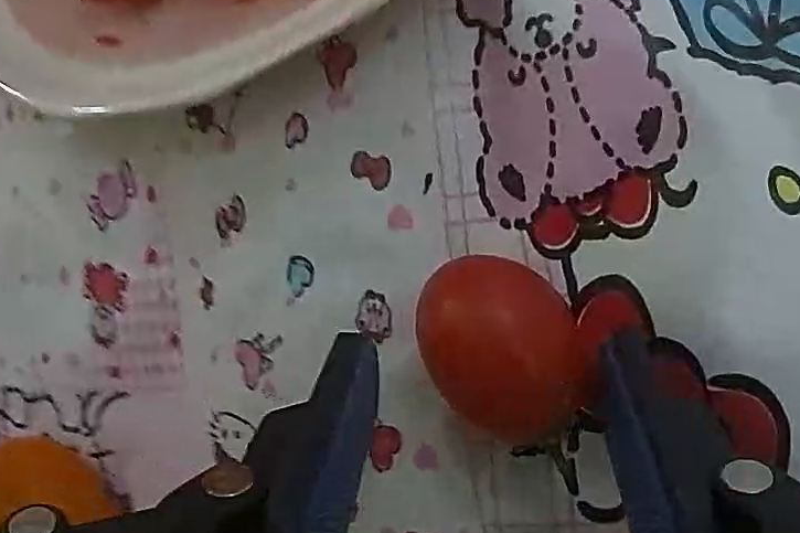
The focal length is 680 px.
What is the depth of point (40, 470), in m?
0.128
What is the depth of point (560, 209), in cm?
13.5
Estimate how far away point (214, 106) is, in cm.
15.3
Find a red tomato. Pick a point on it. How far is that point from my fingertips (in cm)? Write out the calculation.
Where the fingertips would meet: at (492, 366), depth ≈ 12.9 cm
Red tomato: at (499, 343), depth ≈ 11.5 cm
Forward = object depth − fingertip depth = 11.5 − 12.9 = -1.4 cm
Right of the fingertips ≈ 0.1 cm
Down from the fingertips ≈ -0.8 cm
Distance = √(forward² + right² + down²) = √((-1.4)² + 0.1² + (-0.8)²) = 1.6 cm
